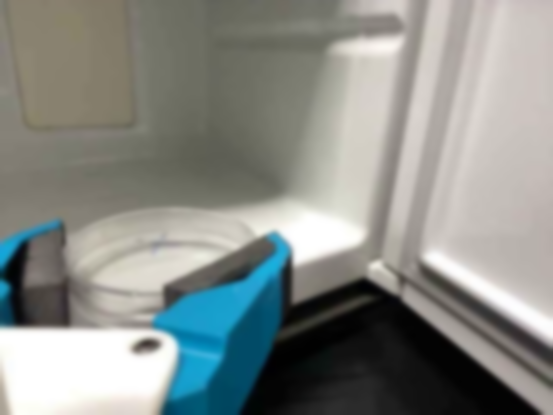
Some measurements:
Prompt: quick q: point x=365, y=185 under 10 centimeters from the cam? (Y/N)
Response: N

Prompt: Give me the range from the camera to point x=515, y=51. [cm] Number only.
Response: 17.9

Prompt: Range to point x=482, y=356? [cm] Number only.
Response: 21.2

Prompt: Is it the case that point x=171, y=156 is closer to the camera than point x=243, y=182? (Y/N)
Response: N

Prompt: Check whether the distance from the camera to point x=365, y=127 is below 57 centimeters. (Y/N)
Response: Y

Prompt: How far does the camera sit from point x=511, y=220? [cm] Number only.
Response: 19.1

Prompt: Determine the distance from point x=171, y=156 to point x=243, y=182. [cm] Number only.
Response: 11.8

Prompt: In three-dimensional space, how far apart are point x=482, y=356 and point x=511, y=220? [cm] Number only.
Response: 7.8

